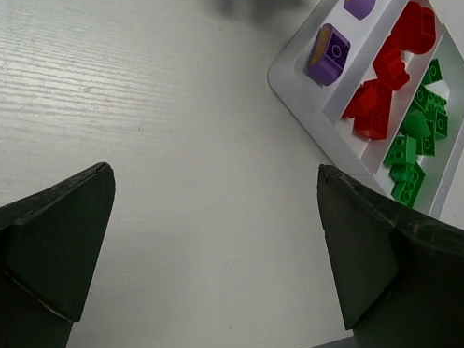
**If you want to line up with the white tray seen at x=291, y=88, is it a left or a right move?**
Right

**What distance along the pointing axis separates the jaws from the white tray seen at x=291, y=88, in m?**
0.167 meters

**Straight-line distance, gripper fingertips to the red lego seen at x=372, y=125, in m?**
0.311 meters

